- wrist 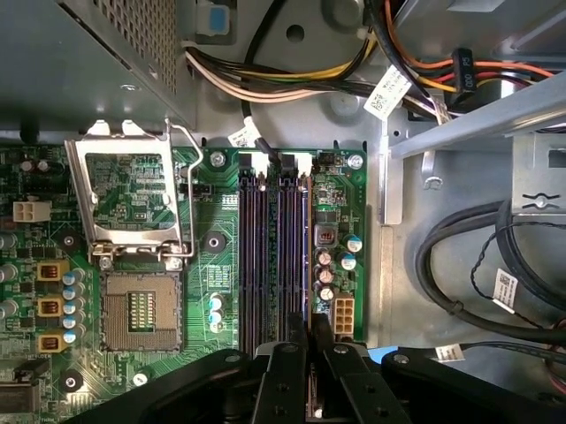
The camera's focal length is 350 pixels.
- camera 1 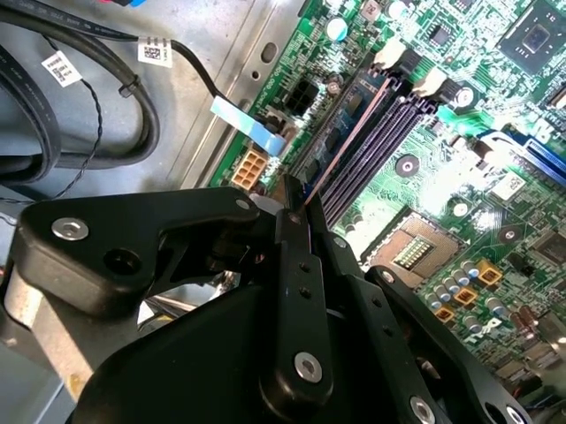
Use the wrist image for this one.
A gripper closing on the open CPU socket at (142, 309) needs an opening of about 4.1 cm.
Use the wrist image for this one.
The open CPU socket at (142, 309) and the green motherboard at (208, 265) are 4.1 cm apart.
